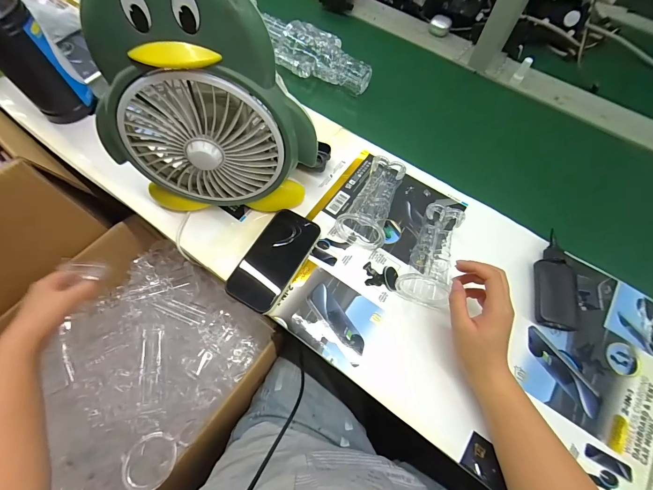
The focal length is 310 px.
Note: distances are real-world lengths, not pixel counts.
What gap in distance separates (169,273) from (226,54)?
47.0 centimetres

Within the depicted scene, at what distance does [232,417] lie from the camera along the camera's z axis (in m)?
0.506

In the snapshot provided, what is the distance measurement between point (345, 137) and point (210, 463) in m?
0.576

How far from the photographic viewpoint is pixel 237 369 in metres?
0.589

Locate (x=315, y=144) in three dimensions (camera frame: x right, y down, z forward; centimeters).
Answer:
(-1.5, -13.0, 40.5)

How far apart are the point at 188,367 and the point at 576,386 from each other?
0.583 meters

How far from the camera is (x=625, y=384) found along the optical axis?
0.387 meters

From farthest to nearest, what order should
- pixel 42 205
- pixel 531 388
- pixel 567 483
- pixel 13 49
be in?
pixel 42 205
pixel 13 49
pixel 531 388
pixel 567 483

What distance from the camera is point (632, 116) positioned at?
23.43 inches

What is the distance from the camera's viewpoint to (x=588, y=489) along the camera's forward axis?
301 millimetres

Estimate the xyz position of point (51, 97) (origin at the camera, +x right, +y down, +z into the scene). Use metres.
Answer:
(-0.452, -0.243, 0.511)

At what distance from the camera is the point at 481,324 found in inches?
13.32

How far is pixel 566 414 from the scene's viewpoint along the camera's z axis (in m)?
0.372

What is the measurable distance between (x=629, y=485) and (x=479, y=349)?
226 millimetres

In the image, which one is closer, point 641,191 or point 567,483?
point 567,483

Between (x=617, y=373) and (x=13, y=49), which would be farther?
(x=13, y=49)

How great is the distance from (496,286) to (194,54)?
0.386m

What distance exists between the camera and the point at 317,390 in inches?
20.27

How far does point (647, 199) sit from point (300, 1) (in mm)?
783

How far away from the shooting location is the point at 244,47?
0.294m

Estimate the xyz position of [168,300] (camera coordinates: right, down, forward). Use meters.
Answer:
(-0.329, 0.117, 0.648)

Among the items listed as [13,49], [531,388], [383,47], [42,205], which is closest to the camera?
[531,388]
